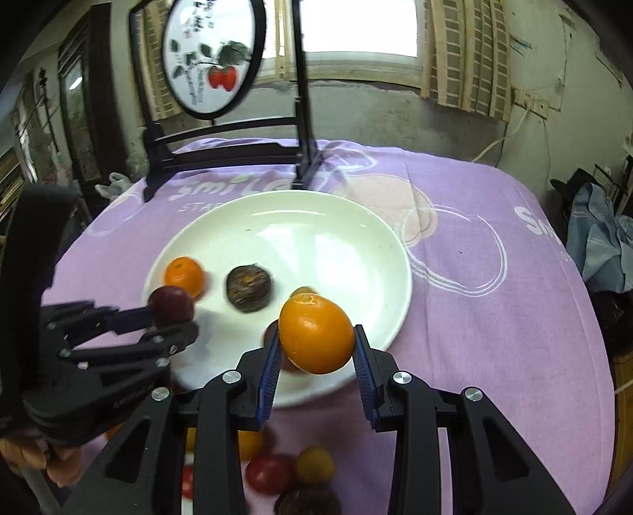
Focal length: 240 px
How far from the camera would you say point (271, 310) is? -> Roughly 21 centimeters.
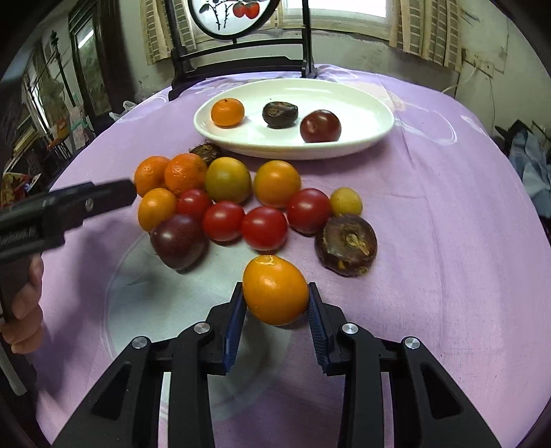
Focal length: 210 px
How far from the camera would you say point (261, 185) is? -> Roughly 16 centimeters.
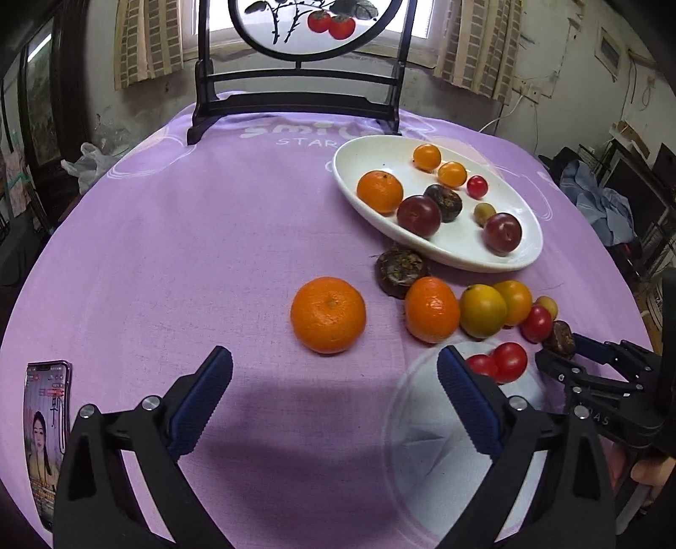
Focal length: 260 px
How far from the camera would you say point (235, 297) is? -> Roughly 18 centimeters.
